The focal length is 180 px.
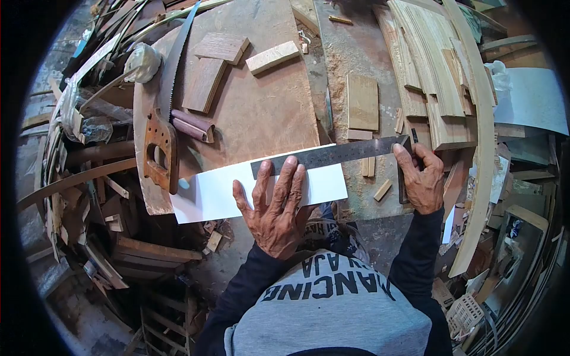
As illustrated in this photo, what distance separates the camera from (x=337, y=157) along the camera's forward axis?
253 mm

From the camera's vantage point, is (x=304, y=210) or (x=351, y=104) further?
(x=351, y=104)

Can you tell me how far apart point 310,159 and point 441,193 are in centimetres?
20.8

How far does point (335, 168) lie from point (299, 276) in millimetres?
193

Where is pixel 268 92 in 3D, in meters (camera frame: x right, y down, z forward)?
(-0.041, -0.141, 0.255)

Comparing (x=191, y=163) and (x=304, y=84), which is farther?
(x=191, y=163)

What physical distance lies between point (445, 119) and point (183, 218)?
1.662 feet

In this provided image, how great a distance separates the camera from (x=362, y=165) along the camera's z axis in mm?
344

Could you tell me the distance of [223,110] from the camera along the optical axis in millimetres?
264

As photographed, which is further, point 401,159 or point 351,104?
point 351,104

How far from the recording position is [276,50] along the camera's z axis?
8.83 inches

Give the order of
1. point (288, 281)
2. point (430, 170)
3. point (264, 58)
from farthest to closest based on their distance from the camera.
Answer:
1. point (288, 281)
2. point (264, 58)
3. point (430, 170)

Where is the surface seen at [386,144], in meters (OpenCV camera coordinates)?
(0.138, -0.061, 0.248)

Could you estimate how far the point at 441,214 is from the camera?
8.24 inches

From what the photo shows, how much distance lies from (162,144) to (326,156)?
0.866 ft

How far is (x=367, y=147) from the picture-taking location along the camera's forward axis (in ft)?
0.817

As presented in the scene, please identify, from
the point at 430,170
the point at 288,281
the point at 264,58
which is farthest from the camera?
the point at 288,281

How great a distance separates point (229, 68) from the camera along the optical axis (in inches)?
9.74

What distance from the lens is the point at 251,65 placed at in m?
0.232

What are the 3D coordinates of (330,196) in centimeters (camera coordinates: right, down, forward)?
(5.2, 1.8, 26.6)

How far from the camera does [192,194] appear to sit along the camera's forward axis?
0.280m

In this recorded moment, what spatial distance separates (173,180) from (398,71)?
454 mm

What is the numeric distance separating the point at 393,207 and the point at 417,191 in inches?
6.51
